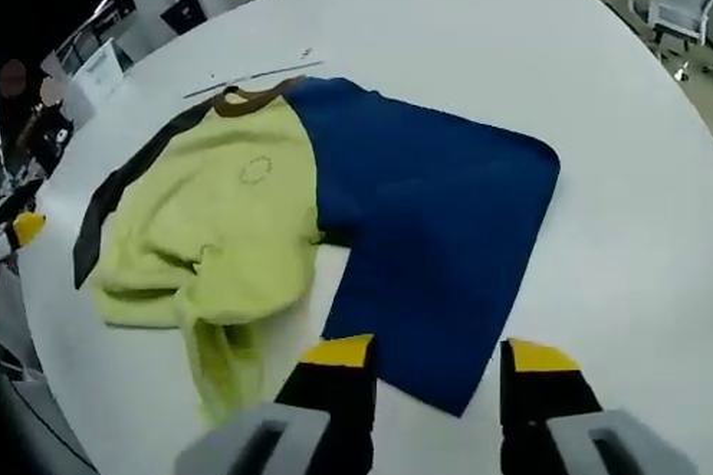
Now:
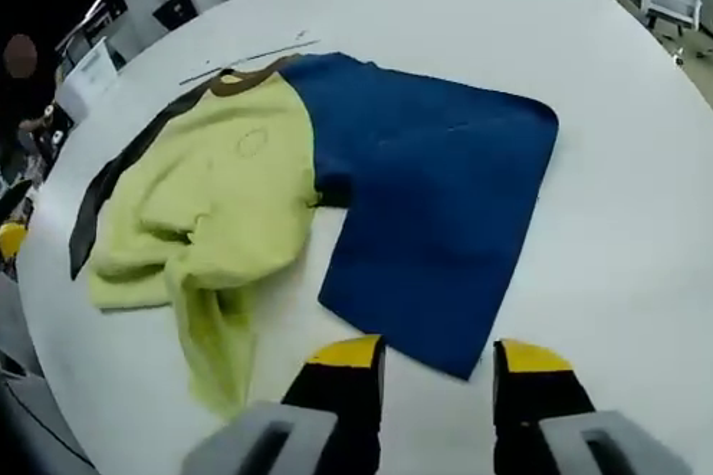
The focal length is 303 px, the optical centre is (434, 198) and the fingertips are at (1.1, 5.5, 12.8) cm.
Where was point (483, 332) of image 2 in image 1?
[478, 369]
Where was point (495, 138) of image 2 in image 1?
[495, 181]
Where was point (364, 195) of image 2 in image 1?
[367, 236]
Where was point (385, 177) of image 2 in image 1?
[387, 220]
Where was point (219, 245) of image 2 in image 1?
[225, 280]
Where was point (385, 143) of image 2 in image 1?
[388, 183]
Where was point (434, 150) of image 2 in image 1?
[435, 193]
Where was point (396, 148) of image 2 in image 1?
[398, 190]
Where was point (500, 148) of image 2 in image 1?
[501, 192]
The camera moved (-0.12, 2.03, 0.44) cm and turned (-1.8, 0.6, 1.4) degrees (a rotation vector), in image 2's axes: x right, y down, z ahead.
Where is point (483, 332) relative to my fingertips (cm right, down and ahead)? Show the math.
Same point in image 1: (478, 369)
Lens distortion: too large to triangulate
Depth by eye ≈ 13.0 cm
Right of the camera ≈ 2.3 cm
Down from the camera ≈ 6.2 cm
From the fingertips = (right, down, depth) − fingertips = (2.3, 6.2, 13.0) − (1.1, 5.5, 12.8) = (1.2, 0.7, 0.2) cm
Between the fingers? yes
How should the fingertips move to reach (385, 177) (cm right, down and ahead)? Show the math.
Same point in image 1: (387, 220)
Lens distortion: small
Without the rotation = (387, 220) rotated by (1.8, -0.6, -1.4) degrees = (384, 212)
Parallax in y = 212 − 177 = 35 px
Pixels from centre = 212 − 198 = 14 px
Depth = (focal length × move down − pixels from centre × move ahead) ÷ parallax = (303 × 2.03 − 14 × 0.44) ÷ 35 = (615.09 − 6.16) ÷ 35 = 608.93 ÷ 35 = 17.4 cm
Right of the camera = (x − centre x) × depth ÷ focal length = (385 − 434) × 17.4 ÷ 303 = -2.8 cm
Down from the camera = (y − centre y) × depth ÷ focal length = (177 − 198) × 17.4 ÷ 303 = -1.2 cm
From the fingertips = (right, down, depth) − fingertips = (-2.8, -1.2, 17.4) − (1.1, 5.5, 12.8) = (-3.9, -6.7, 4.6) cm
Between the fingers? no
